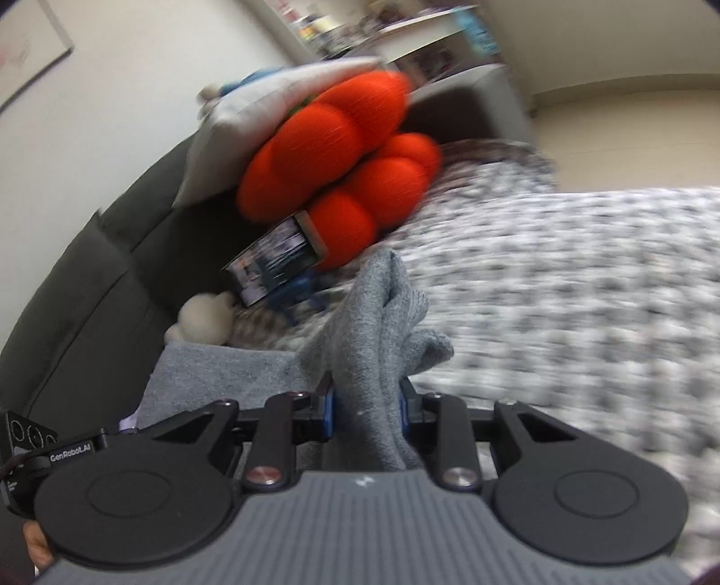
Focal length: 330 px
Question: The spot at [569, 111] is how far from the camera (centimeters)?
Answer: About 133.1 cm

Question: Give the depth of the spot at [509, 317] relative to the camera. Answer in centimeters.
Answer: About 23.6 cm

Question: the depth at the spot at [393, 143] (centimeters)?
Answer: About 50.9 cm

